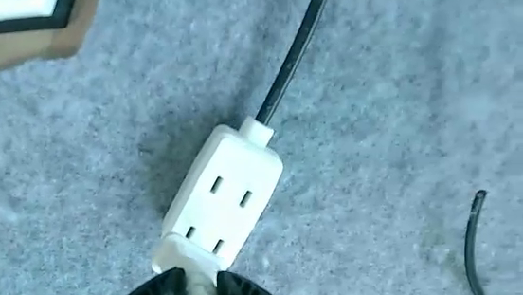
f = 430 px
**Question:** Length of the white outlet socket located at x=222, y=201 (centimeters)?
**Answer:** ~4.8 centimeters

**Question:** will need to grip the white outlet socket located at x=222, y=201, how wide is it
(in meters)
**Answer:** ~0.029 meters

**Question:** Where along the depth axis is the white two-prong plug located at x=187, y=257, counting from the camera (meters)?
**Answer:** ~0.145 meters

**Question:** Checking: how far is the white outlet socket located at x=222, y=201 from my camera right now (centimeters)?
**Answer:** ~14.7 centimeters

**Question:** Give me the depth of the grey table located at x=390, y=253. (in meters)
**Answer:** ~0.190 meters

